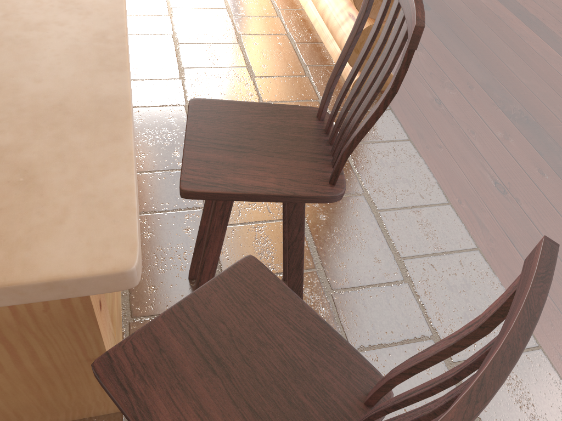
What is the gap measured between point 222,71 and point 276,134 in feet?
6.25

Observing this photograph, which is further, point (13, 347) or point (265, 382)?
point (13, 347)

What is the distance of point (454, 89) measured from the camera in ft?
10.9

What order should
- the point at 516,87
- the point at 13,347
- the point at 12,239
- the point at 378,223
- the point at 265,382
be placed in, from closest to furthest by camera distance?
the point at 12,239
the point at 265,382
the point at 13,347
the point at 378,223
the point at 516,87

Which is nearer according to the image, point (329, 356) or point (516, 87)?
point (329, 356)

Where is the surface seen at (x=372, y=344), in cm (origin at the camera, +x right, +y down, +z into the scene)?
(36, 53, 192)

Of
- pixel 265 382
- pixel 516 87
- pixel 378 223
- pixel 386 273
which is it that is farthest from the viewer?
pixel 516 87

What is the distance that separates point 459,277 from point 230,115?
1369 mm

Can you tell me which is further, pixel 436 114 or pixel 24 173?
pixel 436 114

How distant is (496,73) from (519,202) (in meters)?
1.36

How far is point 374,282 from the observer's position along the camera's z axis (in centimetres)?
213

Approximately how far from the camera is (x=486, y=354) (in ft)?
1.72

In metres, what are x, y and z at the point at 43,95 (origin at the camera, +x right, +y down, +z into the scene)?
(-0.35, -0.17, 0.72)

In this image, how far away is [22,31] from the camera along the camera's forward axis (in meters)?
0.83

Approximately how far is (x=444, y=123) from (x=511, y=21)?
188cm

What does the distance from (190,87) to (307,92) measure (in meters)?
0.72

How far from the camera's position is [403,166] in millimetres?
2683

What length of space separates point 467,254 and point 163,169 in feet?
5.04

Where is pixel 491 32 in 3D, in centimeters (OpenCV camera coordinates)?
(173, -146, 400)

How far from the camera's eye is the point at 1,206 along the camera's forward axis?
57 cm

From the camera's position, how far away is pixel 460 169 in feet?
8.95

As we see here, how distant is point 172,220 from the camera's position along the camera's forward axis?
222 cm

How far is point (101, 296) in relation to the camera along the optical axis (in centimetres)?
132
